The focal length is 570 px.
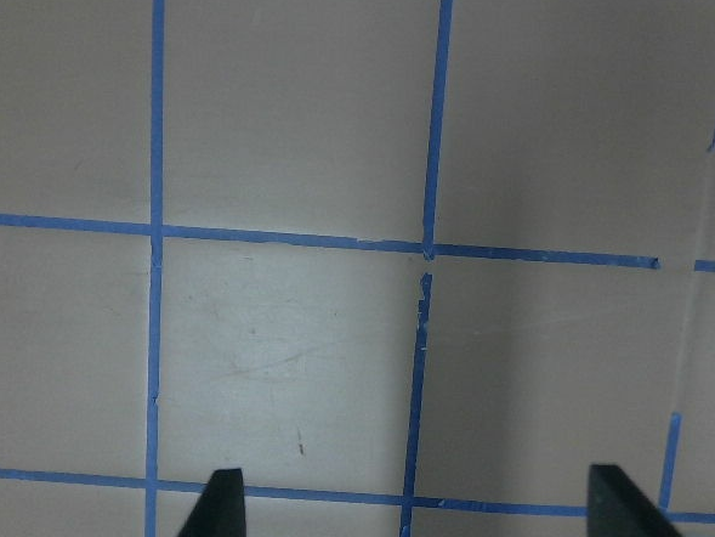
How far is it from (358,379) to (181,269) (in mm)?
179

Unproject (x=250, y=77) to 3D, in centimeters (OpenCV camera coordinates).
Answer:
(-8.6, -15.4, 46.3)

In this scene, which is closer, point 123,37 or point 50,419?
point 123,37

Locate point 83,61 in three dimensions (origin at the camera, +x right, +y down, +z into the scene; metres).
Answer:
(-0.220, -0.166, 0.464)

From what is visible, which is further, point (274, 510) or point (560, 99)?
point (274, 510)

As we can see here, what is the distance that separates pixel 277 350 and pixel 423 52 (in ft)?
0.905

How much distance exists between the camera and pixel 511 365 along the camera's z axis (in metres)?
0.497

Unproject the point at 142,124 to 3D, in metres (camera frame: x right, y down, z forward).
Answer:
(-0.176, -0.118, 0.472)

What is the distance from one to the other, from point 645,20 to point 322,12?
0.845 ft

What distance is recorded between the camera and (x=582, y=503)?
0.515 m

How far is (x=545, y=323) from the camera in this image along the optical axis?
1.623 ft

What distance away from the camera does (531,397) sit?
1.652 ft

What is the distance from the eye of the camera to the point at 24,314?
49.7 centimetres

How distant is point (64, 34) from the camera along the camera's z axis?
460 mm

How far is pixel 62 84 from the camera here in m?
0.467

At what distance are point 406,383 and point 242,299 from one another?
0.524 feet

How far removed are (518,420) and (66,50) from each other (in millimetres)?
492

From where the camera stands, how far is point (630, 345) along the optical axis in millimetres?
505

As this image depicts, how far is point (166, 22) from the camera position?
1.497 feet

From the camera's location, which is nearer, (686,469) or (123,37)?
(123,37)

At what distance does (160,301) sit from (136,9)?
0.236 metres
